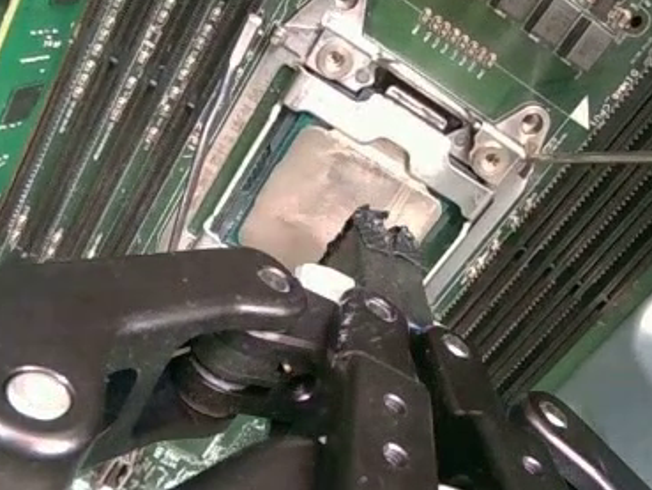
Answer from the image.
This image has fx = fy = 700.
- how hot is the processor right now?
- can't tell from a photo
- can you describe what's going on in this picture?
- a black mechanical gripper is reaching in over a green circuit board, with its worn, ragged tip near a metal-topped processor in its socket. a silver metal frame surrounds the processor, and rows of long dark slots run along both sides.
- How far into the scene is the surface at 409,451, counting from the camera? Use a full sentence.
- The distance from the camera to the surface at 409,451 is 8 cm.
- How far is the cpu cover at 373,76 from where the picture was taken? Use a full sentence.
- The camera is separated from the cpu cover at 373,76 by 17 cm.
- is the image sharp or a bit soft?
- a bit soft and grainy
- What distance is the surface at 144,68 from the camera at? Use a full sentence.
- The distance between the lens and the surface at 144,68 is 17 cm.
